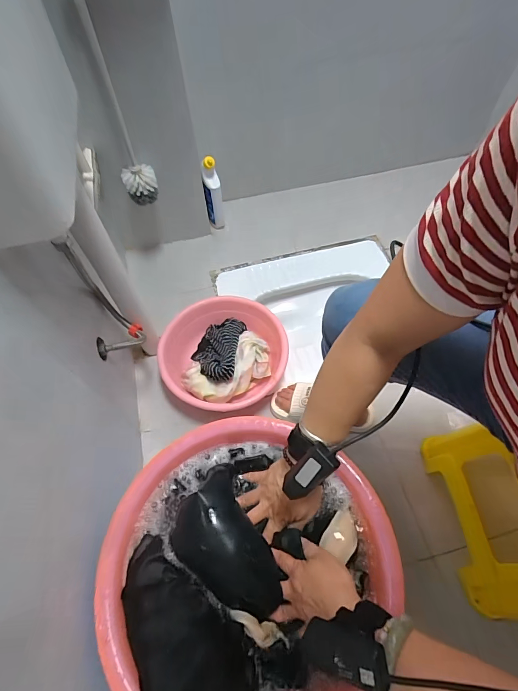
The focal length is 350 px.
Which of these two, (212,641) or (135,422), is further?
(135,422)

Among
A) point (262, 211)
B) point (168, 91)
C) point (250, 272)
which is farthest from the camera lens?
point (262, 211)

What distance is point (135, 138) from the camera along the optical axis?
876 mm

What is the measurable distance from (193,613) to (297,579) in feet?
0.397

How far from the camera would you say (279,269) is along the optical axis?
1.085m

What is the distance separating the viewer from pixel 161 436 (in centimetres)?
81.7

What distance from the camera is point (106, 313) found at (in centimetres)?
76.3

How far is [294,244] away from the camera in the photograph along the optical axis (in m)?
1.327

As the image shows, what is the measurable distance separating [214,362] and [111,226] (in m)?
0.552

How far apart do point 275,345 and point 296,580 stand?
1.777 ft

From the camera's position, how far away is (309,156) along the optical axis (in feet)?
3.506

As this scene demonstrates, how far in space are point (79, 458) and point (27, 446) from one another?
9.5 centimetres

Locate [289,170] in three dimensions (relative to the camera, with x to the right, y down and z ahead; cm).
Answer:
(9.8, -56.3, 112.1)

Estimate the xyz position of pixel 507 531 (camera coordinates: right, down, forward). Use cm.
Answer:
(48.2, 36.1, 67.6)

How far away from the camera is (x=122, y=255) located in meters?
1.098

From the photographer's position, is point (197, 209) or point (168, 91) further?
point (197, 209)

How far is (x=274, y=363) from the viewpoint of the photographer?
2.864 feet

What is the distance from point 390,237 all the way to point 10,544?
4.782 ft

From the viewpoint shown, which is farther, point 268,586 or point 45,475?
point 45,475

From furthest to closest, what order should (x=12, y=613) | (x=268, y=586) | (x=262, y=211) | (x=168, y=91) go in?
(x=262, y=211) → (x=168, y=91) → (x=12, y=613) → (x=268, y=586)

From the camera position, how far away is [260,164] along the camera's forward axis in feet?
3.511

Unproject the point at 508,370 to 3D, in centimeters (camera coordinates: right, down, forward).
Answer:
(17.1, 1.7, 24.0)

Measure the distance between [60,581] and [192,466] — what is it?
14.10 inches
